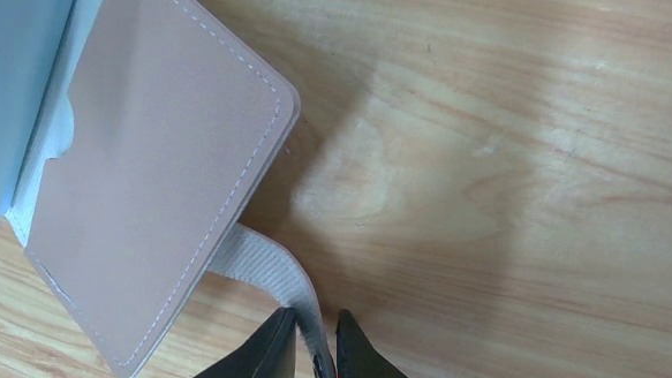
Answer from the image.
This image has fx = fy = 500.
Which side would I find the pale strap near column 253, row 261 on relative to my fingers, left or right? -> The pale strap near column 253, row 261? left.
